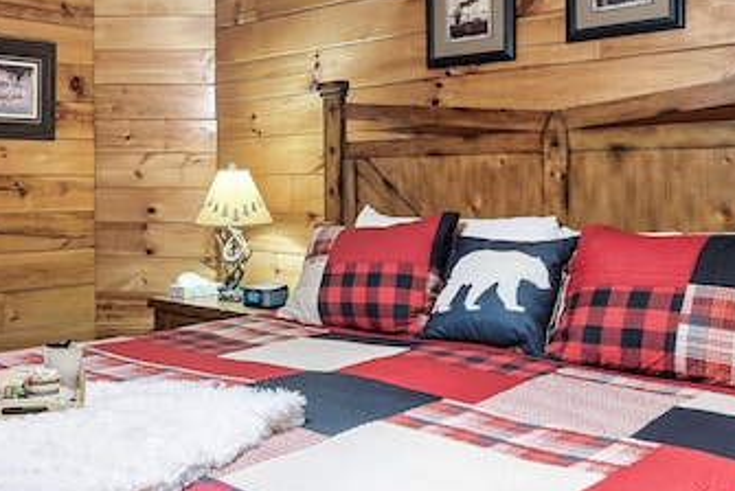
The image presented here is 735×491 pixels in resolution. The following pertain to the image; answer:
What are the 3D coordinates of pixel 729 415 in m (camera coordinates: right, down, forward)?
(0.70, 0.33, 1.84)

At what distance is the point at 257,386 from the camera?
1953 mm

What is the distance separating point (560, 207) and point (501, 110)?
0.41 meters

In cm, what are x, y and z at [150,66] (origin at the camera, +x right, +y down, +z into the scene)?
(-102, -85, 388)

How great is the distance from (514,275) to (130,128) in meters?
2.15

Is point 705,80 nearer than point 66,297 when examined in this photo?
Yes

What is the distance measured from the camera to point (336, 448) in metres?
1.51

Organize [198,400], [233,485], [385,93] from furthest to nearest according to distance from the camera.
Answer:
[385,93]
[198,400]
[233,485]

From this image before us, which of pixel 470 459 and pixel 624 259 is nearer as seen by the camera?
pixel 470 459

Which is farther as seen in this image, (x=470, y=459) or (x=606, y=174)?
(x=606, y=174)

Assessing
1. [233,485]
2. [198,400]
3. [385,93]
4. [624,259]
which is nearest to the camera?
[233,485]

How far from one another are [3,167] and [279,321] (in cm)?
155

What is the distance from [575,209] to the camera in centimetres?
285

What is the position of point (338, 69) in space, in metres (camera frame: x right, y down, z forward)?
(-0.12, -0.73, 3.51)

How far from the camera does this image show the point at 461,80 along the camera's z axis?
125 inches

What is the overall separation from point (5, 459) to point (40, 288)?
2.57 metres

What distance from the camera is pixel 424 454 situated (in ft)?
4.88

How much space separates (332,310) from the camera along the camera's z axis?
2.73 m

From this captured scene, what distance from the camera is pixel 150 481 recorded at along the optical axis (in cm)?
124

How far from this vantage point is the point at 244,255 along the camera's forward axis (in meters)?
3.57

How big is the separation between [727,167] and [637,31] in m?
0.51

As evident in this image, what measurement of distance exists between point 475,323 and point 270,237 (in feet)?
4.93

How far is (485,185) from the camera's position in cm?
305
